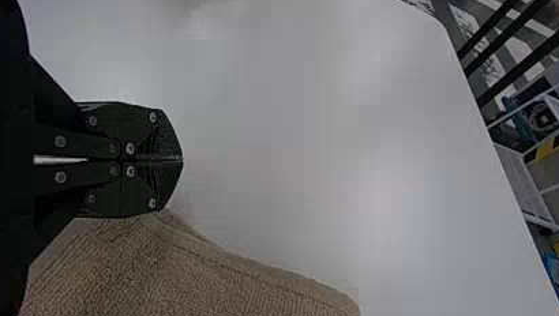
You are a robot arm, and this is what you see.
(1) Estimate how far from the lens the spot at pixel (337, 290) is. Answer in cm.
Solution: 21.4 cm
(2) Estimate how far from the lens the spot at pixel (315, 23) is. Answer in cm.
Solution: 47.9 cm
(3) Estimate how far from the lens the spot at pixel (353, 248) is. Answer in cm.
Solution: 25.6 cm
